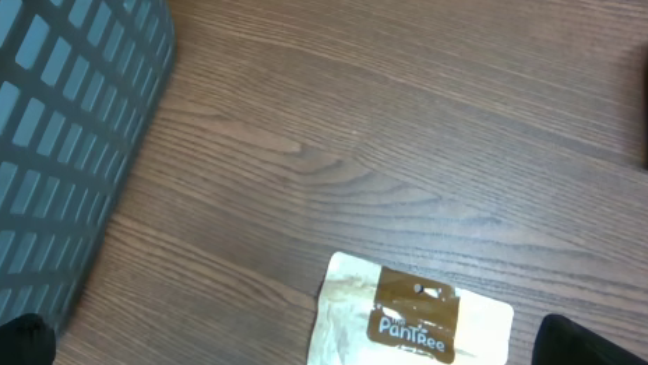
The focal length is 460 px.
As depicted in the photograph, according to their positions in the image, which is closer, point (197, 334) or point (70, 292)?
point (70, 292)

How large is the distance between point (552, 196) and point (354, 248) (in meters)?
0.18

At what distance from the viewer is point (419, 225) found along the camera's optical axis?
407 mm

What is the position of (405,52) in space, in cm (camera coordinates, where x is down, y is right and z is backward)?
(-12.3, 7.6, -43.7)

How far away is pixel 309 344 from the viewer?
1.272ft

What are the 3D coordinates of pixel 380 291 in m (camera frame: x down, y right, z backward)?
(0.092, 0.047, -0.391)

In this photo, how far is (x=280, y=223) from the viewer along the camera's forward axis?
40.6 cm

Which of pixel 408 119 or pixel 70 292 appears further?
pixel 408 119

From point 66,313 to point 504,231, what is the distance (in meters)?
0.38

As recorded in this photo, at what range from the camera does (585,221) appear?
0.41 metres

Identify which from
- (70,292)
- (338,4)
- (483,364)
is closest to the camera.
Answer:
(70,292)

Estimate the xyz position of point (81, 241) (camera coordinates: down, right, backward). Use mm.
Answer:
(46, -188, -337)

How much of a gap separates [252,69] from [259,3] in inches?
2.76

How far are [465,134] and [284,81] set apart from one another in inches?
6.86

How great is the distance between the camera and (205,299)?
1.290 ft

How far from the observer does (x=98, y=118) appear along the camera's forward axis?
301 millimetres

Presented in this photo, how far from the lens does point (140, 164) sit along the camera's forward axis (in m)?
0.41

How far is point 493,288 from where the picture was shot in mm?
398

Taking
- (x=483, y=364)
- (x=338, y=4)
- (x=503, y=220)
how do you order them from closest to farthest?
(x=483, y=364), (x=503, y=220), (x=338, y=4)

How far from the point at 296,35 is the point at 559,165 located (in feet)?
0.88

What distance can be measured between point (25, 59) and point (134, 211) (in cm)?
21.9

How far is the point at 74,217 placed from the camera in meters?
0.31

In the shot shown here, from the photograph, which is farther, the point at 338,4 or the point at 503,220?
the point at 338,4
